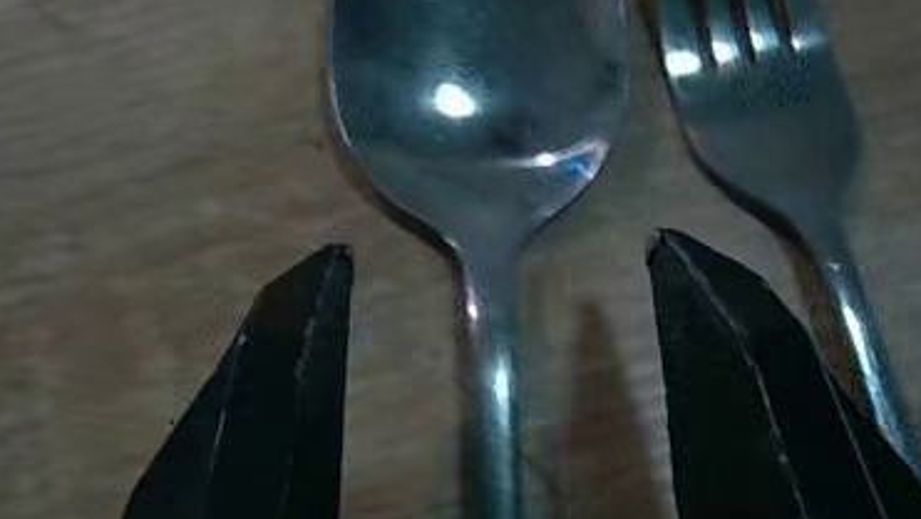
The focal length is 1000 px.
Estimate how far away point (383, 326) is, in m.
0.123
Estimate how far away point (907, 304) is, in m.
0.121
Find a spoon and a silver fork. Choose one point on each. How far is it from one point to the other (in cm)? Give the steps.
Spoon: pixel (480, 11), depth ≈ 12.5 cm
Silver fork: pixel (755, 85), depth ≈ 13.0 cm
Gap across the image ≈ 3.7 cm
Depth gap = 13.0 - 12.5 = 0.5 cm
Distance = √(gap across the image² + depth gap²) = √(3.7² + 0.5²) = 3.7 cm
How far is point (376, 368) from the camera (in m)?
0.121
